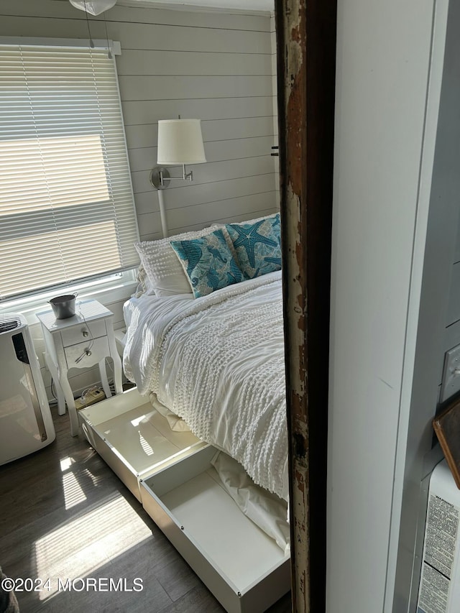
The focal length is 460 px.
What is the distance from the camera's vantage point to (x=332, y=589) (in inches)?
37.2

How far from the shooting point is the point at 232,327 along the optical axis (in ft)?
7.62

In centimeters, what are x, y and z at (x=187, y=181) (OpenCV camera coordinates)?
(-30, -89, 328)

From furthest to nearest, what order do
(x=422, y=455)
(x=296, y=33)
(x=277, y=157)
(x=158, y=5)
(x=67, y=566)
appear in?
(x=277, y=157), (x=158, y=5), (x=67, y=566), (x=422, y=455), (x=296, y=33)

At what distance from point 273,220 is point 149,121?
1.06 metres

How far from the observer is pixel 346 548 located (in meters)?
0.88

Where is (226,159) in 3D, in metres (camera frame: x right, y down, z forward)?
(-0.02, -1.11, 3.48)

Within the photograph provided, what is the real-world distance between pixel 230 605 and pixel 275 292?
5.23 feet

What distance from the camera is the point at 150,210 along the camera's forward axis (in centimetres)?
316

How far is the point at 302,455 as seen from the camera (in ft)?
2.80

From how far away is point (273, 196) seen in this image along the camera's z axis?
387 centimetres

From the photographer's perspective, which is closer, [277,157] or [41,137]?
[41,137]

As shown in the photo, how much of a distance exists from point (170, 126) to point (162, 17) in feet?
2.65

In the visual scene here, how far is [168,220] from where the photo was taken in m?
3.26

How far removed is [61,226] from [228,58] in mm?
1714

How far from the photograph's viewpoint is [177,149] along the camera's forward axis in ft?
8.99

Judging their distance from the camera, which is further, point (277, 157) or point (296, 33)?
point (277, 157)

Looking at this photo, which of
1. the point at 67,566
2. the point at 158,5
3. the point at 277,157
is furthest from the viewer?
the point at 277,157

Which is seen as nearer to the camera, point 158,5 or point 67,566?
point 67,566

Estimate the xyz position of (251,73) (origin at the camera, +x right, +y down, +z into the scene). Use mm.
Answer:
(160, -1755, 3479)

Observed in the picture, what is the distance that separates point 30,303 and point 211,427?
4.90ft

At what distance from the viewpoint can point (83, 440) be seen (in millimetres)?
2670

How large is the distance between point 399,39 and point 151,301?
7.65 feet
